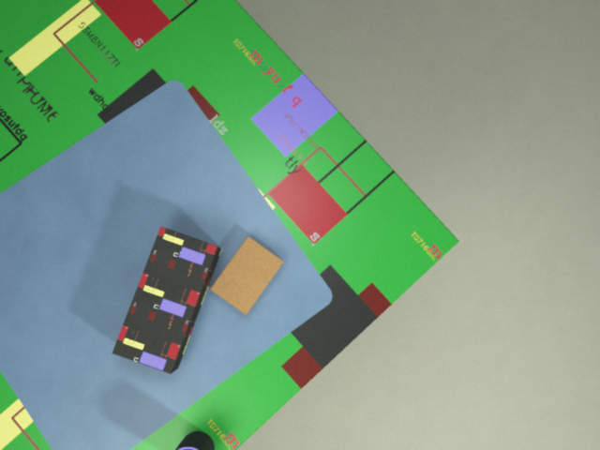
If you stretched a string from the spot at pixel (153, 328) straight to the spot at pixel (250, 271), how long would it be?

about 6 inches

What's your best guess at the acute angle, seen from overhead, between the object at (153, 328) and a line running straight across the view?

about 71°

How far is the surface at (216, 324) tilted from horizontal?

about 0°

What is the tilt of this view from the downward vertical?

about 7°

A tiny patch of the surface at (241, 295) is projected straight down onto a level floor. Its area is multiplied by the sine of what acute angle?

about 90°

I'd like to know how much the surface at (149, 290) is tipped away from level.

about 0°

